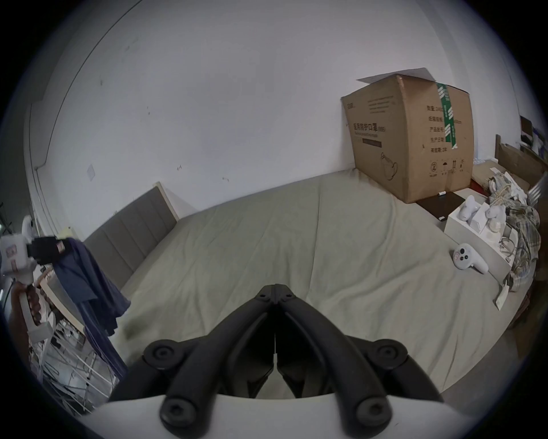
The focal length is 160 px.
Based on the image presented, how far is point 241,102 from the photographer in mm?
853

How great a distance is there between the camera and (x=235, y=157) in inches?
41.23

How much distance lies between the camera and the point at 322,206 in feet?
2.28

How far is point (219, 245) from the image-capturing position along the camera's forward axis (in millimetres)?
682

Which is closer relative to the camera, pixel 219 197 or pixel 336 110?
pixel 336 110

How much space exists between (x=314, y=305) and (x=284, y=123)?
1.00 metres

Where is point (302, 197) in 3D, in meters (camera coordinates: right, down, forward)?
(0.149, -0.117, 0.834)

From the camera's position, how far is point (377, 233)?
1.465 ft

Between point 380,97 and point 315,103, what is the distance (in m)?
0.49

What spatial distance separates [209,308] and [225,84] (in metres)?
1.21

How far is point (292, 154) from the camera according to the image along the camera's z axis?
102.3 cm

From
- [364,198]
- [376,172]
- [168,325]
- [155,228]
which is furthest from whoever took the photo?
[155,228]

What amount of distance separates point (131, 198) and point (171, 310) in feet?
4.90

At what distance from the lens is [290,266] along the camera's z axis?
45.7 cm

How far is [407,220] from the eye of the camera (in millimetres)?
437

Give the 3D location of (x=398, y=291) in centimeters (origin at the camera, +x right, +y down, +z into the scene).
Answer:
(28.2, 16.1, 27.1)

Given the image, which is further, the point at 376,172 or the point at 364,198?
the point at 376,172

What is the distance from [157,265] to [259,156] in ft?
3.01

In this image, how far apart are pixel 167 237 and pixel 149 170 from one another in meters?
0.64

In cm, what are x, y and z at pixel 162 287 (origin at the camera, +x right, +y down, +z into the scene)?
(-45.9, 28.2, 53.0)

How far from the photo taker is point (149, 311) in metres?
0.42

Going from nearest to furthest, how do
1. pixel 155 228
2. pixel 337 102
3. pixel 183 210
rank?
pixel 337 102 → pixel 155 228 → pixel 183 210

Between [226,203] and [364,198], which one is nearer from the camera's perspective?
[364,198]
